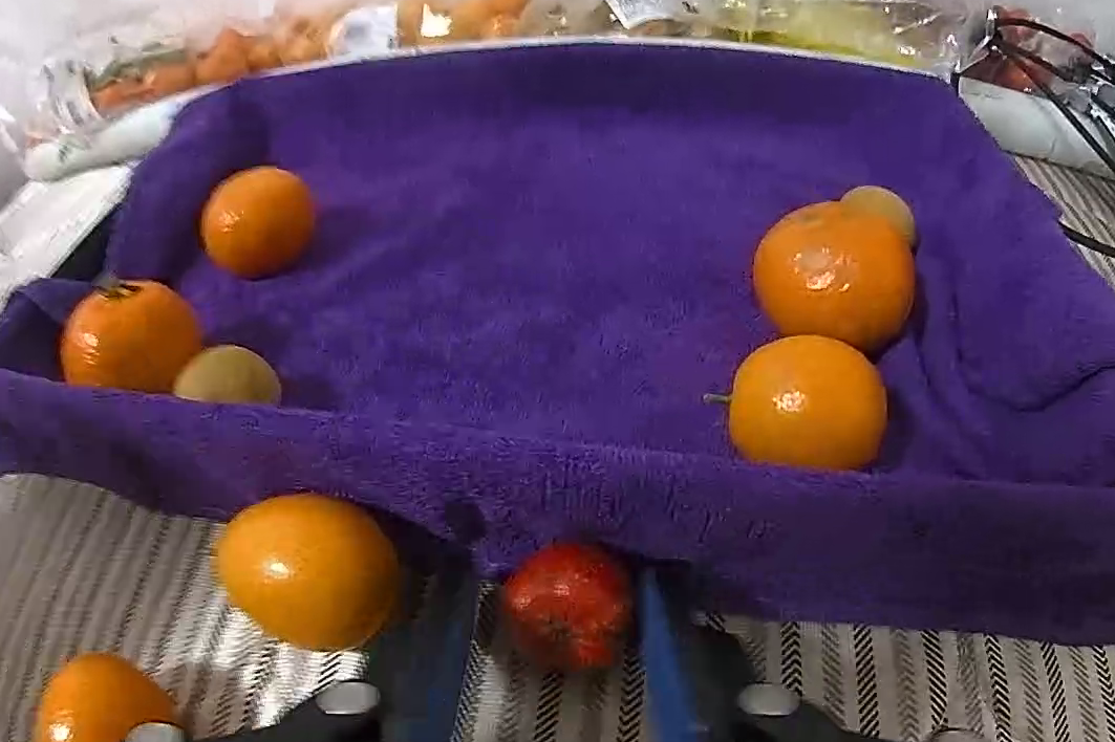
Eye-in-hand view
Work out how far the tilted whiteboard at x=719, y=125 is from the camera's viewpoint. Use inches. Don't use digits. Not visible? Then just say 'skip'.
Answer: skip
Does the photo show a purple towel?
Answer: Yes
